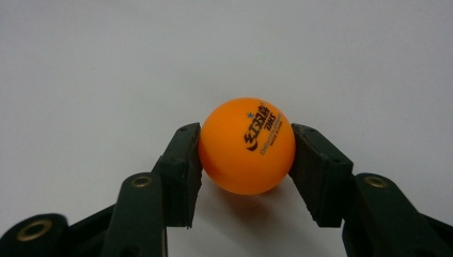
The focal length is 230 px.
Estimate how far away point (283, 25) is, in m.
0.171
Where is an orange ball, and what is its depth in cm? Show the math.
Location: (247, 141)
Endpoints: (247, 97), (247, 194)
Size in pixels = 194 - 97 = 97 px
Physical size ≈ 3.4 cm
Distance = focal length × physical size / size in pixels = 230 × 3.4 / 97 = 8.1 cm
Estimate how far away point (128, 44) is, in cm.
16.4
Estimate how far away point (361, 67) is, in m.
0.152
